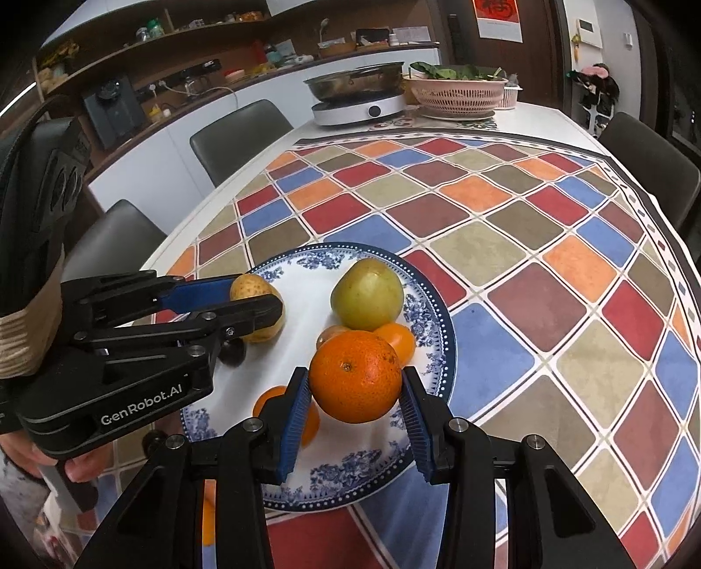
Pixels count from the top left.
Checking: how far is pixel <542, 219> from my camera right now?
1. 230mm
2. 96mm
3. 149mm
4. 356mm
1. 230mm
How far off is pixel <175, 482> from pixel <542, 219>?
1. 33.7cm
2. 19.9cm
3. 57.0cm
1. 33.7cm
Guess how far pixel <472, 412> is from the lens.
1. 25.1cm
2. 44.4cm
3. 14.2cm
3. 14.2cm
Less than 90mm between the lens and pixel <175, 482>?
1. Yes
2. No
1. Yes
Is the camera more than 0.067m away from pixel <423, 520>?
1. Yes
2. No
1. Yes
